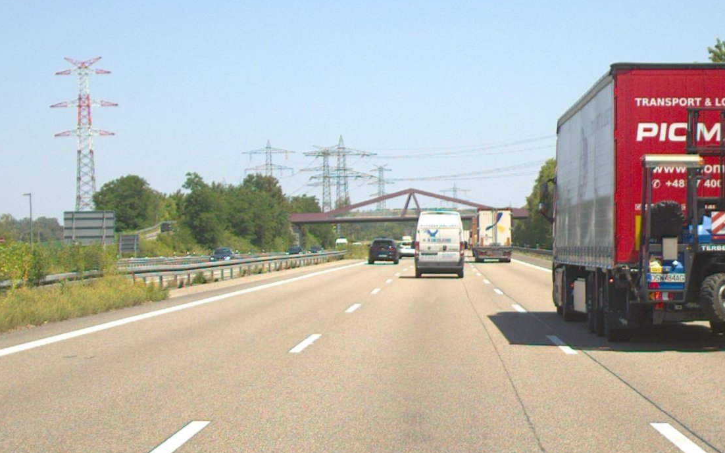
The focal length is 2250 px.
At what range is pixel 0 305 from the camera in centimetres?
3704

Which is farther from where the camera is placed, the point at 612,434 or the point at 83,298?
the point at 83,298

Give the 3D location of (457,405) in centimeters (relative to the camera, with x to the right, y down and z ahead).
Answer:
(87, 162, 2049)

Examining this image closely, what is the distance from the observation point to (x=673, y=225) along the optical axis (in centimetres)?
3070

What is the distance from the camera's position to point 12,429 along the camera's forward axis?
1792cm

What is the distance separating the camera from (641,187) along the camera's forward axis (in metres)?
30.3

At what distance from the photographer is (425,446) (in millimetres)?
16400

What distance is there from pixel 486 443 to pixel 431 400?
4.30 metres

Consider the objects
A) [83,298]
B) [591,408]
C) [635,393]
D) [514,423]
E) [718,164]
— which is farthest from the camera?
[83,298]

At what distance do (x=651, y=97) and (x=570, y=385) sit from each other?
8.09 meters

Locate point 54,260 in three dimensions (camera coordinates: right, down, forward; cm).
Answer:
(-620, 69, 4576)

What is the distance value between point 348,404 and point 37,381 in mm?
4614

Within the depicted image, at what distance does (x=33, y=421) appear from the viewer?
1897 cm

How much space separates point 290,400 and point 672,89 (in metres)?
11.4

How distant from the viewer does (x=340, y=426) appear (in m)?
18.2

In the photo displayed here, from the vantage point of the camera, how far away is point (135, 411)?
19.8m

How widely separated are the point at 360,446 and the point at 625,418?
350 centimetres

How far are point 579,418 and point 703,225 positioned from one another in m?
11.6

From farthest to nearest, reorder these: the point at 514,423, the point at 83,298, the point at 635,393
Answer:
the point at 83,298, the point at 635,393, the point at 514,423

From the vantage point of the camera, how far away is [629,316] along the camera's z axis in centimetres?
3439

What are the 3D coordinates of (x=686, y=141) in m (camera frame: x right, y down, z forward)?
(4.42, -1.15, 30.67)

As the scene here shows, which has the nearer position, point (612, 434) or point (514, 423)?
point (612, 434)

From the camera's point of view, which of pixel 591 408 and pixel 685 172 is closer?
pixel 591 408
